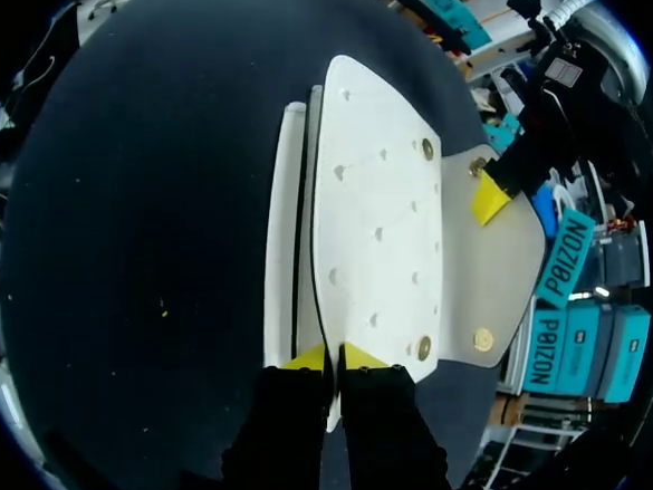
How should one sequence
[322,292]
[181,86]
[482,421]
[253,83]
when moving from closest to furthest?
[322,292] → [181,86] → [253,83] → [482,421]

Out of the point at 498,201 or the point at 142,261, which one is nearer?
the point at 142,261

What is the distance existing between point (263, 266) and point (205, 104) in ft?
0.384

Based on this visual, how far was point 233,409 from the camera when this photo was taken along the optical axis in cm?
11.0

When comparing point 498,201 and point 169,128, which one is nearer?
point 169,128

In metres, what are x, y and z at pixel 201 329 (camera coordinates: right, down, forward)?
(-0.069, 0.046, 0.111)

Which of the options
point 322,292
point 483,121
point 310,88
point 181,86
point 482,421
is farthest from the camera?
point 483,121

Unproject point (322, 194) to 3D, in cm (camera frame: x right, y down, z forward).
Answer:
(-0.2, -2.1, 9.8)

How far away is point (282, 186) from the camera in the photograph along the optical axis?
5.71 inches

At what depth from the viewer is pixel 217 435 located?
0.100 m

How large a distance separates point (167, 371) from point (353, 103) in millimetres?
181

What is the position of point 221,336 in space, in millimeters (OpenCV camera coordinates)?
(-59, 50, 116)

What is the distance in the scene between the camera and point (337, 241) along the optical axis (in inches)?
4.02

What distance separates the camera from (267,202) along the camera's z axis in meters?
0.142

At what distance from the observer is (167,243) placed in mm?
108

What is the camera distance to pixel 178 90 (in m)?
0.113

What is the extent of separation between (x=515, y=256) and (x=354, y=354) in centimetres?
14.5

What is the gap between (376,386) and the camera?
66mm

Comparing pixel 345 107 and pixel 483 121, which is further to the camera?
pixel 483 121

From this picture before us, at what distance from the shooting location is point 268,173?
144 mm

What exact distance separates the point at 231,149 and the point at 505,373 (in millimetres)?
1098

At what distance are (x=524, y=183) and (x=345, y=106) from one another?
0.140 metres

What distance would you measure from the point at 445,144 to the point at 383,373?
1.048 feet
